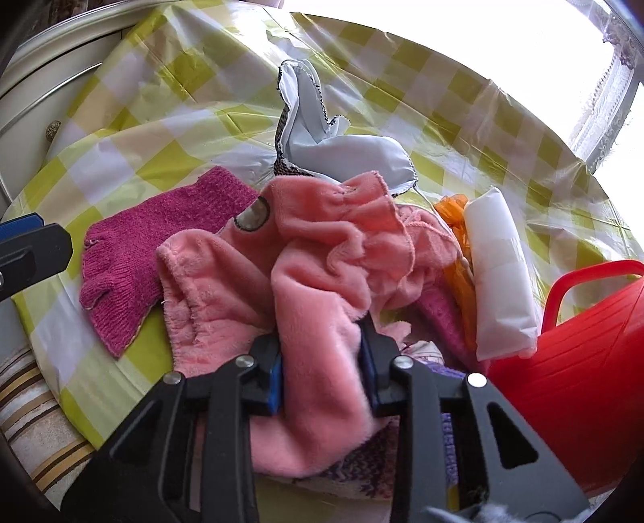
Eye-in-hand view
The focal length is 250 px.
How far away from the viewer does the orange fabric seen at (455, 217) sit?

19.3 centimeters

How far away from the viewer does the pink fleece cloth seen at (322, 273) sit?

10.3 centimeters

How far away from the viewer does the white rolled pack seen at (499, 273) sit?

12.8 centimeters

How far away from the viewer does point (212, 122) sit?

23.2 centimeters

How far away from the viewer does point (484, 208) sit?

16.2 centimeters

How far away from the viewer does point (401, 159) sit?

18.6 centimeters

